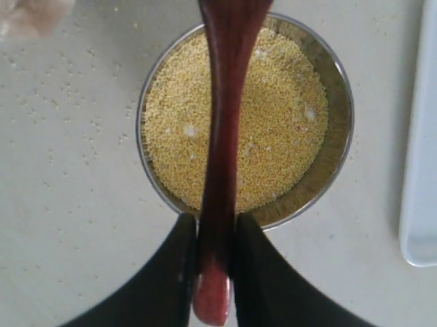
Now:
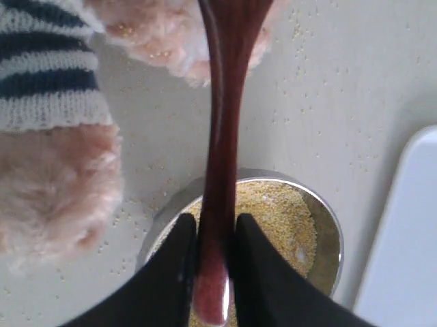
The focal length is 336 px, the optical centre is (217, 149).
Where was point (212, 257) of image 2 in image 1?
moved
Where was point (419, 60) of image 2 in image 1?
out of view
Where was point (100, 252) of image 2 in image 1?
[118, 144]
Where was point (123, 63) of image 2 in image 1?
out of view
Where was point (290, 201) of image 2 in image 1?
[288, 56]
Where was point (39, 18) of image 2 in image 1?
out of view
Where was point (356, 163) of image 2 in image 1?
[373, 27]
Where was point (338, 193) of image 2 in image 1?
[358, 65]
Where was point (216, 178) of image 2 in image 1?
moved
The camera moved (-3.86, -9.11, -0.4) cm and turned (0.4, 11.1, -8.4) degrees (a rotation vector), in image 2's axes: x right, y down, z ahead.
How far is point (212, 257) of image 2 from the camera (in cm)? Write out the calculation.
In image 1: it moved, so can't triangulate
Estimated depth ≈ 10.7 cm
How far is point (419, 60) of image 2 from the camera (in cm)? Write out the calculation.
In image 1: out of view, so can't triangulate
Estimated depth ≈ 28.3 cm
